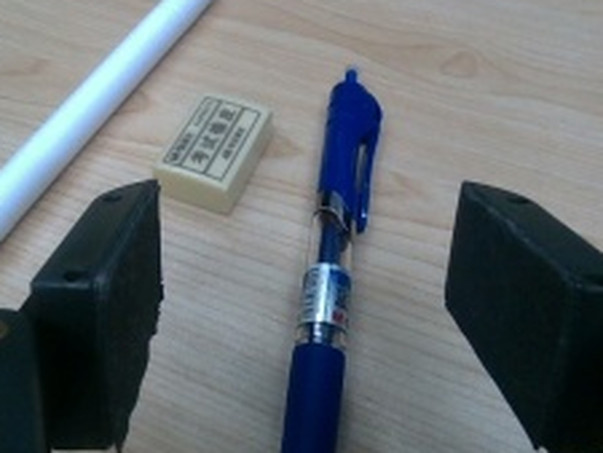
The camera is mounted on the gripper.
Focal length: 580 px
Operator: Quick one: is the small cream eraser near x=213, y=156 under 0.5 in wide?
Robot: nope
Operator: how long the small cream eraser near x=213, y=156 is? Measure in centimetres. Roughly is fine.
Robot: 3
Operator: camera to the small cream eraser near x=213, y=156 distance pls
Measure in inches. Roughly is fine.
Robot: 6
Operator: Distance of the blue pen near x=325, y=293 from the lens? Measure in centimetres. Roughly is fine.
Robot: 13
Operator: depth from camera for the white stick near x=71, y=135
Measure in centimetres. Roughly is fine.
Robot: 17
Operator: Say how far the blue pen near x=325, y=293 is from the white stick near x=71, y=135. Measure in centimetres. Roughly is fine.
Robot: 9
